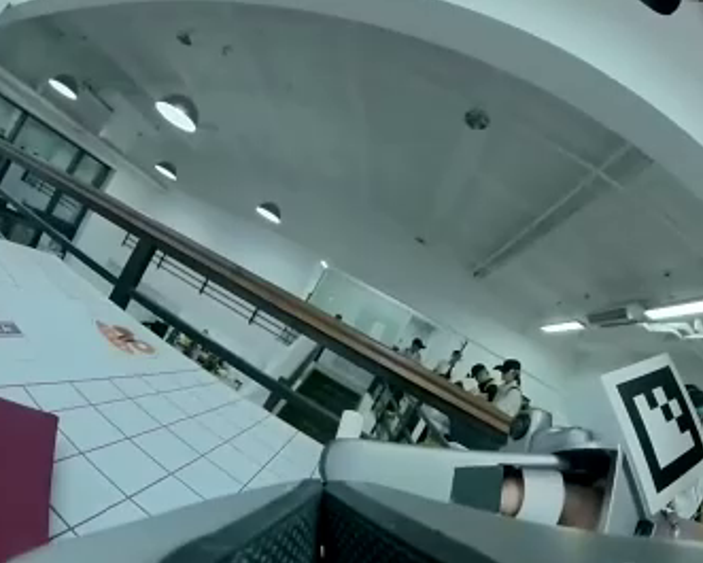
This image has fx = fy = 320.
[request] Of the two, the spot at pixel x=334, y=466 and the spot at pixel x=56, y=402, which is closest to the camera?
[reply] spot at pixel x=334, y=466
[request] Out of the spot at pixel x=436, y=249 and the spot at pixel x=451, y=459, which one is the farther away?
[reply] spot at pixel x=436, y=249
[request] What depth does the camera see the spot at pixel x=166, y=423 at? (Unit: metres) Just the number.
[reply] 0.351
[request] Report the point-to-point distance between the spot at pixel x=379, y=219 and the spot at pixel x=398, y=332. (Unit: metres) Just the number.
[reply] 2.043
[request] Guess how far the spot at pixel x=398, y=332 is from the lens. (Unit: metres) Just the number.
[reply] 5.836
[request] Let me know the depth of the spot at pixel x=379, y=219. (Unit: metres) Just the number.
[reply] 5.515
